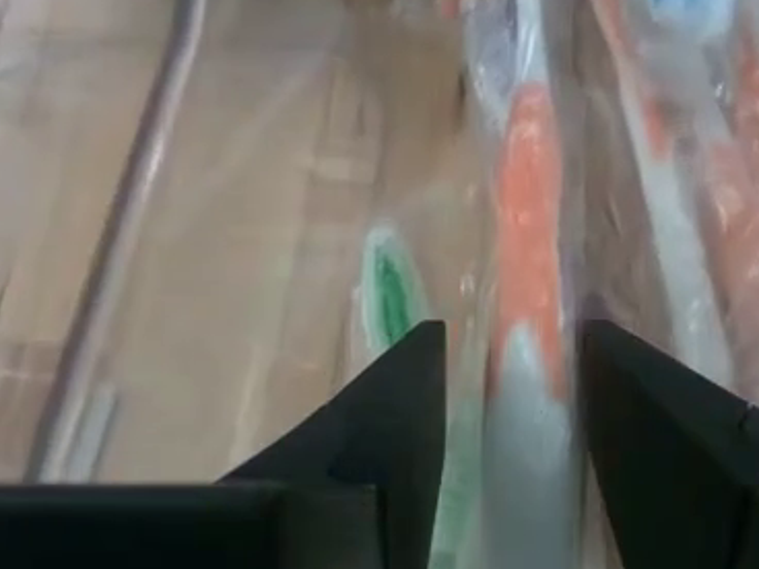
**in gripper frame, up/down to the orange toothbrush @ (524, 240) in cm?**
1.8 cm up

